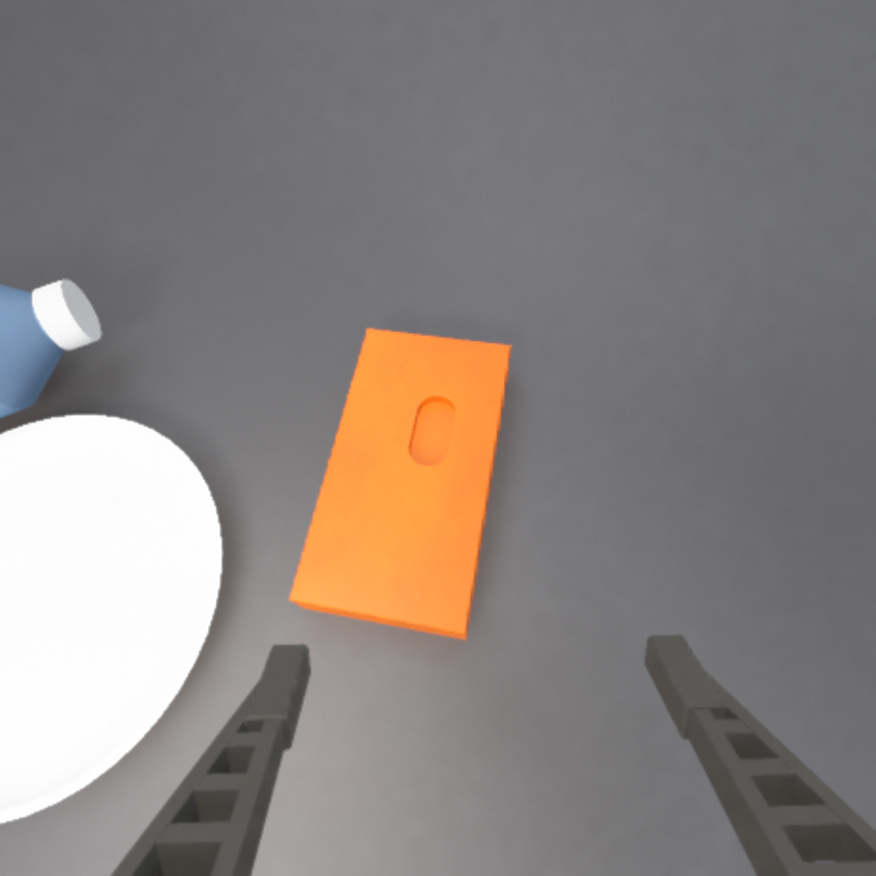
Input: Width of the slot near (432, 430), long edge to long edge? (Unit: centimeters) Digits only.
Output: 1.7
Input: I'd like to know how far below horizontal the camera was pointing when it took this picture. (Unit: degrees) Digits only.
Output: 65
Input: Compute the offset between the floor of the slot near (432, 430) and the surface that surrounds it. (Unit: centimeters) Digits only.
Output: 0.5
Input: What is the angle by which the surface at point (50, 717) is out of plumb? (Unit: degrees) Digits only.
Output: 90
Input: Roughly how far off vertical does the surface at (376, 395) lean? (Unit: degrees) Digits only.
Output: 90
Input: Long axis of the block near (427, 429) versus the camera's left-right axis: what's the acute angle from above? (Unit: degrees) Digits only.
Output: 79
